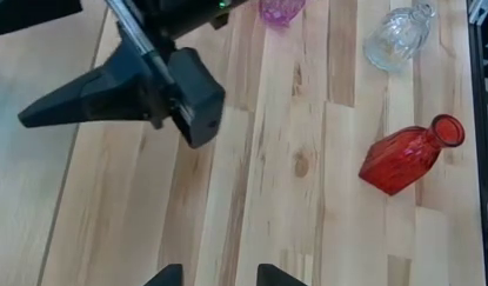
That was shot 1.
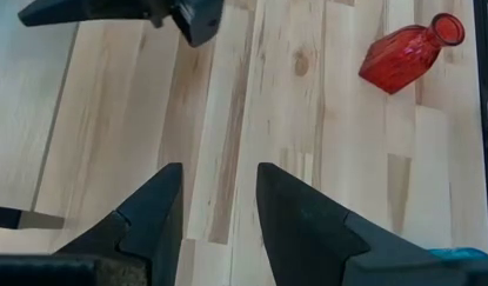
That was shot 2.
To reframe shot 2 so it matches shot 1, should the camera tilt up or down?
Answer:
up
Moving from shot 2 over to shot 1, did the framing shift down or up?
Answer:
up
